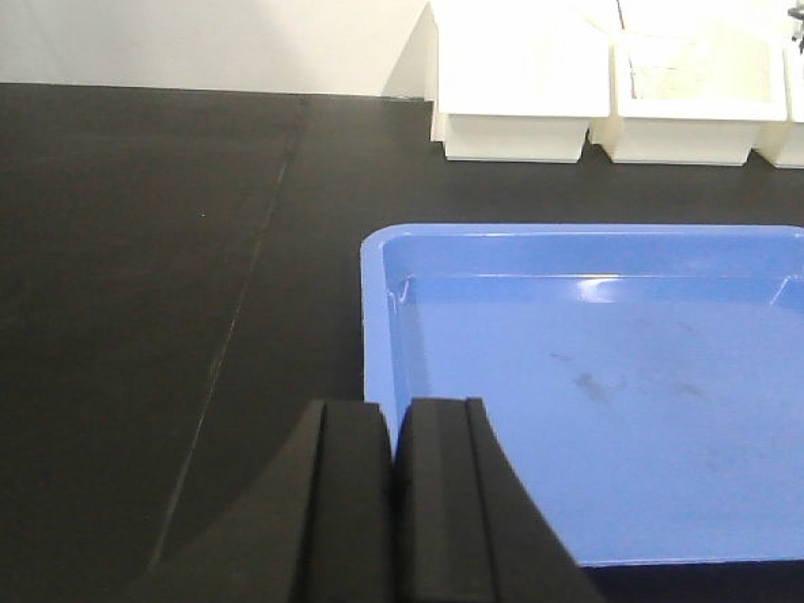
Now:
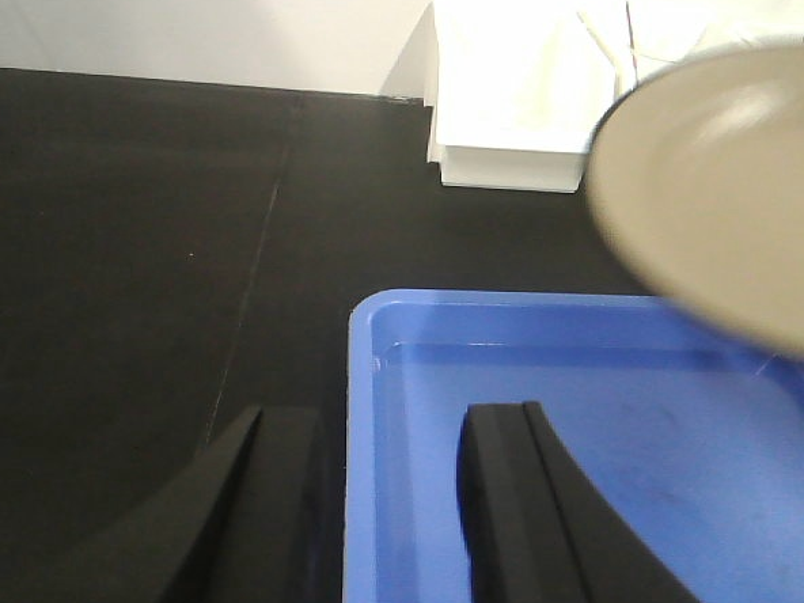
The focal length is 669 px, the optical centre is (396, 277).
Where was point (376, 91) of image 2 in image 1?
[378, 93]
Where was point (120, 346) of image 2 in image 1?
[133, 285]
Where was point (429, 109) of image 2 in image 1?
[430, 103]
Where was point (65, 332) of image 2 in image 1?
[80, 275]
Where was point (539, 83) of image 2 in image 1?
[535, 73]
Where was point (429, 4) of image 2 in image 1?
[426, 5]
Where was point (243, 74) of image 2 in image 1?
[250, 79]
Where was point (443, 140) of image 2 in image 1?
[446, 110]
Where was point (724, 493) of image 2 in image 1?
[750, 386]
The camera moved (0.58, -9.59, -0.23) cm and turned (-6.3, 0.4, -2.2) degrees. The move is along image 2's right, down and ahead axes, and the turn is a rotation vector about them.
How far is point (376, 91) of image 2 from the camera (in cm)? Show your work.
Same point in image 1: (378, 93)
Lens distortion: small
Corrected for the turn = (378, 93) rotated by (6.3, -0.4, 2.2) degrees = (381, 10)
Disparity in y = 10 - 91 = -81 px
Pixels from centre = 10 - 277 = -267 px
Depth = (focal length * move down - pixels from centre * move ahead) / disparity = (669 * (-9.59) - (-267) * (-0.23)) / (-81) = (-6415.71 - 61.41) / (-81) = -6477.12 / (-81) = 80.0 cm
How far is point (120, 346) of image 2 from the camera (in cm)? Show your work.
Same point in image 1: (133, 285)
Lens distortion: small
Corrected for the turn = (133, 285) rotated by (6.3, -0.4, 2.2) degrees = (127, 201)
Disparity in y = 201 - 346 = -145 px
Pixels from centre = 201 - 277 = -76 px
Depth = (focal length * move down - pixels from centre * move ahead) / disparity = (669 * (-9.59) - (-76) * (-0.23)) / (-145) = (-6415.71 - 17.48) / (-145) = -6433.19 / (-145) = 44.4 cm
